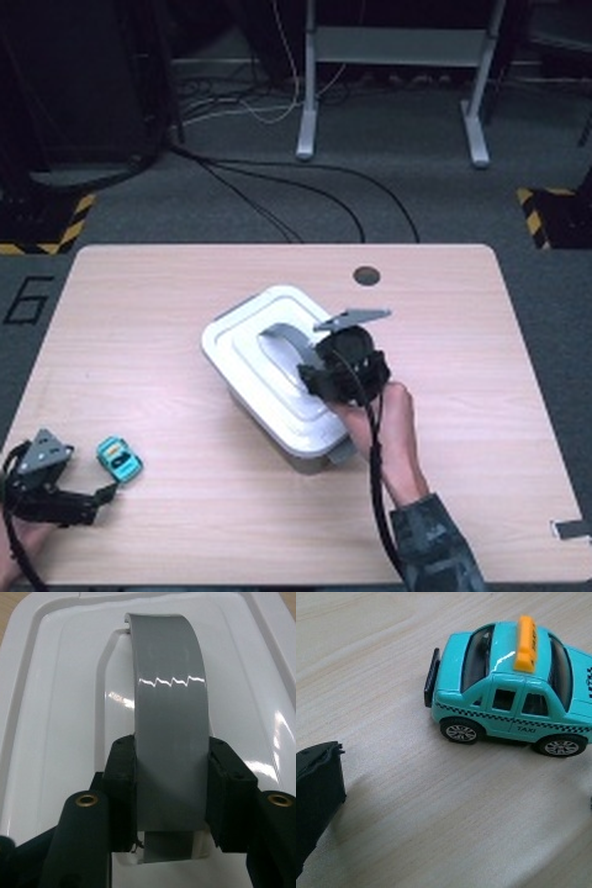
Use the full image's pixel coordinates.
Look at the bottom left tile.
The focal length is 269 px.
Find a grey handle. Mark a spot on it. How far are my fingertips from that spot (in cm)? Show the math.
Where the fingertips would meet: pixel (166, 755), depth ≈ 11.2 cm
Grey handle: pixel (168, 703), depth ≈ 8.9 cm
Ahead = object depth − fingertip depth = 8.9 − 11.2 = -2.3 cm
Right of the fingertips ≈ -0.1 cm
Down from the fingertips ≈ -1.9 cm
Total distance = √(ahead² + right² + down²) = √((-2.3)² + (-0.1)² + (-1.9)²) = 3.0 cm
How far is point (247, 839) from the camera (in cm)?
7.8
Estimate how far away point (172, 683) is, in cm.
9.0
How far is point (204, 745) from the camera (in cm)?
9.0
